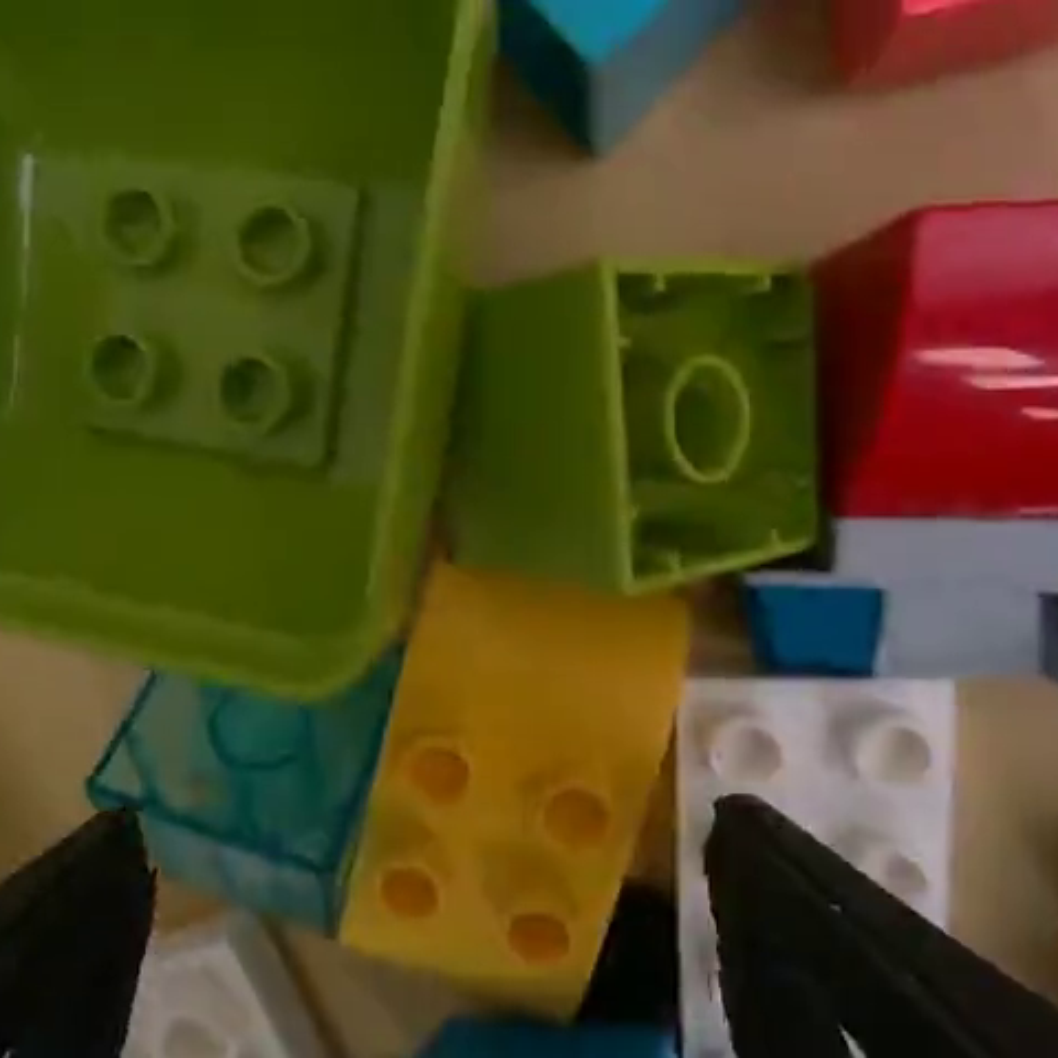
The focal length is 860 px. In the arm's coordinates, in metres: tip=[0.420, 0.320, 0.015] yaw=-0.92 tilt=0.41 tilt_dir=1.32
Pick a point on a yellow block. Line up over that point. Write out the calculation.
Yellow block: at (536, 774)
Spot straight below the gripper: (458, 798)
Gap right in the picture ≈ 0.009 m
Gap up in the picture ≈ 0.004 m
Picture right, in the arm's axes = (cos(yaw), sin(yaw)) = (cos(-0.92), sin(-0.92)) = (0.606, -0.796)
Picture up, in the arm's axes = (-sin(yaw), cos(yaw)) = (0.796, 0.606)
Move = gap right × picture right + gap up × picture up = 0.009 × (0.606, -0.796) + 0.004 × (0.796, 0.606) = (0.009, -0.005) m
Goal = tip + move = (0.420, 0.320) + (0.009, -0.005) = (0.429, 0.315) m
Distance to move = √(0.009² + (-0.005)²) = 0.010 m
Lined up already (within 0.02 m)? 0.010 < 0.02, so yes
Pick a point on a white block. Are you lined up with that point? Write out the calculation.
White block: at (816, 803)
Spot straight below the gripper: (458, 798)
Gap right in the picture ≈ 0.044 m
Gap up in the picture ≈ -0.001 m
Picture right, in the arm's axes = (cos(yaw), sin(yaw)) = (cos(-0.92), sin(-0.92)) = (0.606, -0.796)
Picture up, in the arm's axes = (-sin(yaw), cos(yaw)) = (0.796, 0.606)
Move = gap right × picture right + gap up × picture up = 0.044 × (0.606, -0.796) + (-0.001) × (0.796, 0.606) = (0.026, -0.036) m
Goal = tip + move = (0.420, 0.320) + (0.026, -0.036) = (0.446, 0.284) m
Distance to move = √(0.026² + (-0.036)²) = 0.044 m
Lined up (within 0.02 m)? 0.044 ≥ 0.02, so no
